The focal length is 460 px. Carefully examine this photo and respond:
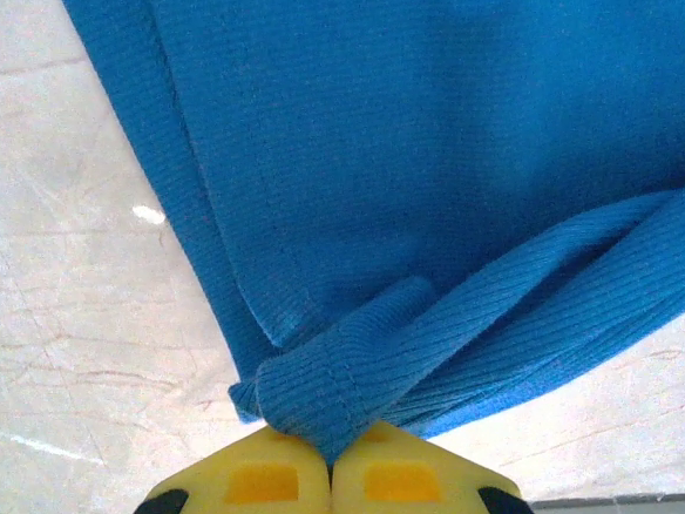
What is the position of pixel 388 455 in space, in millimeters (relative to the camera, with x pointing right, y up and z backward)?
(7, -31, -72)

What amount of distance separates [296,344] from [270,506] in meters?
0.066

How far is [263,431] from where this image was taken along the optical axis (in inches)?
3.14

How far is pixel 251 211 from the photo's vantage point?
0.378 feet

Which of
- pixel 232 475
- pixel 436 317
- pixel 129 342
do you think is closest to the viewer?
pixel 232 475

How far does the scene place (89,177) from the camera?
109 millimetres

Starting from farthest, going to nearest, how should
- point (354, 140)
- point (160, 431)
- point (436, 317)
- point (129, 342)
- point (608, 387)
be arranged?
point (608, 387) → point (160, 431) → point (129, 342) → point (354, 140) → point (436, 317)

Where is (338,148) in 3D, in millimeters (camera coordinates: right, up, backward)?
(-1, 27, -114)

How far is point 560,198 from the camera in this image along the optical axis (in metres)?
0.130

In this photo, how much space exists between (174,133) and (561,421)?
183 millimetres

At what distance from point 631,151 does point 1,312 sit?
17.9cm

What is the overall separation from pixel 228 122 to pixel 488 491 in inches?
3.54

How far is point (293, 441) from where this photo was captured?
7.6 centimetres

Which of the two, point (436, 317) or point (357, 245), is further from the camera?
point (357, 245)

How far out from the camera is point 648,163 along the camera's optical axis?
12.9 cm

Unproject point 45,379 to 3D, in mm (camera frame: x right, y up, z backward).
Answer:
(-91, -38, -136)

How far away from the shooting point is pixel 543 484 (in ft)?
0.697

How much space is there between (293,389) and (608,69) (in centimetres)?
11.0

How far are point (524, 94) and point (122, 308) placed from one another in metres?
0.121

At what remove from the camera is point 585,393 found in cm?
18.4

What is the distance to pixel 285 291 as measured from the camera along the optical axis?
0.398 ft

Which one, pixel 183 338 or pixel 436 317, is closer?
pixel 436 317

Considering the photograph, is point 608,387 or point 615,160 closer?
point 615,160
